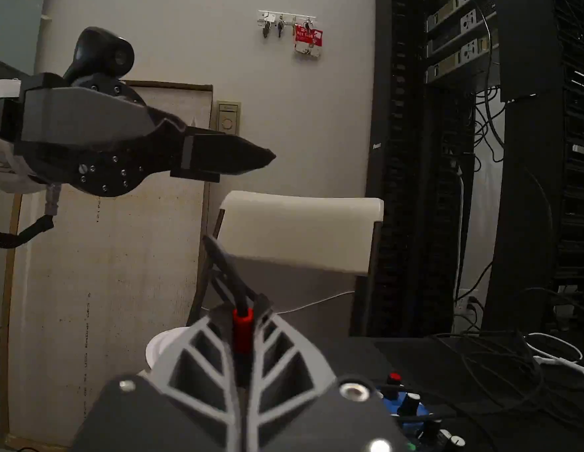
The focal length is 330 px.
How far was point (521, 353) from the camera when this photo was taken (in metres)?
0.41

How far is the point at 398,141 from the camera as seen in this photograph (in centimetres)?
111.8

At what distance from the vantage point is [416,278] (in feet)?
3.78

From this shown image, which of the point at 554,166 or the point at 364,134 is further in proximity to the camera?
the point at 364,134

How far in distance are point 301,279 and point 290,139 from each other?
0.53m

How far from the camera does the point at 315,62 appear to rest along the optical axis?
1179 mm

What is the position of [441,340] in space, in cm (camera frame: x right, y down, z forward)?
(21.0, 15.6, 44.8)

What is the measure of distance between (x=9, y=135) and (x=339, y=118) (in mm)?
1184

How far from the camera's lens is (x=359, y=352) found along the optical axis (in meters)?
0.40

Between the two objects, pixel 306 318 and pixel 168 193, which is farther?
pixel 306 318

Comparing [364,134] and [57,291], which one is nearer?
[57,291]

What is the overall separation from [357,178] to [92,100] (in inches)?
46.87

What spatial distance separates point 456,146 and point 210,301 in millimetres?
1055

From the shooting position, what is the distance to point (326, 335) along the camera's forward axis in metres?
1.28

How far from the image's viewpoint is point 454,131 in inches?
46.26

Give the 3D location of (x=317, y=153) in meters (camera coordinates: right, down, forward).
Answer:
(0.098, -0.268, 1.214)

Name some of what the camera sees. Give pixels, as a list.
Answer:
- aux cable [242, 326]

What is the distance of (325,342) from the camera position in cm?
41.5
